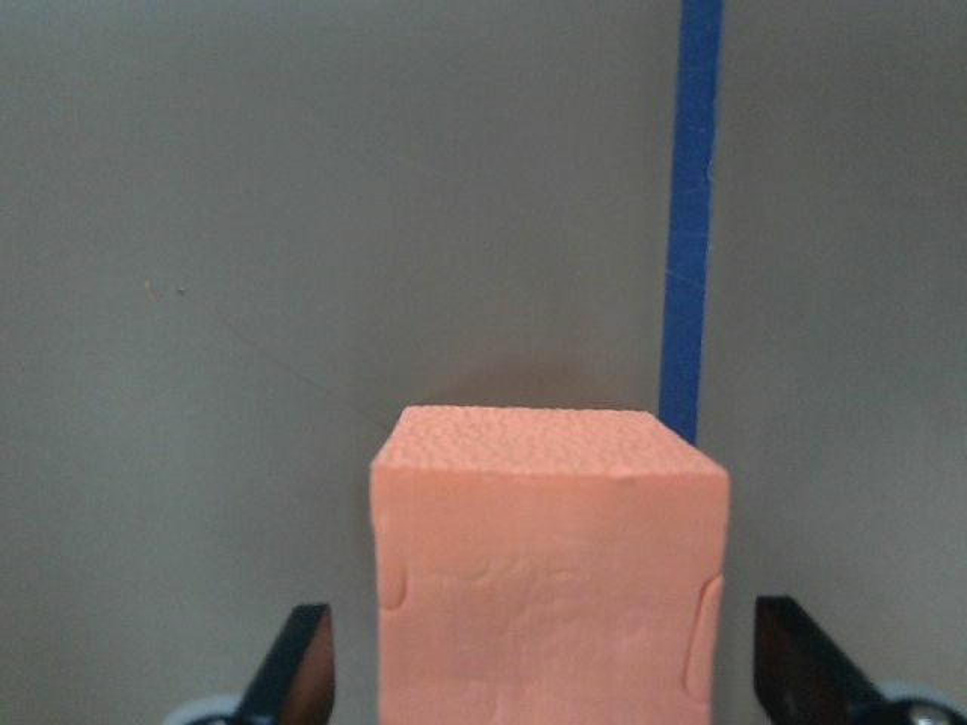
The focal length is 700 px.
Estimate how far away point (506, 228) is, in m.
0.17
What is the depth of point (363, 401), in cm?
17.9
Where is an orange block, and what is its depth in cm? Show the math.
Position in the image: (552, 574)
Edges: (376, 565), (721, 565)
Size in pixels = 721 - 376 = 345 px
Actual size ≈ 6.2 cm
Depth = focal length · actual size / size in pixels = 700 · 6.2 / 345 = 12.6 cm
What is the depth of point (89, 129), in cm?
17.1
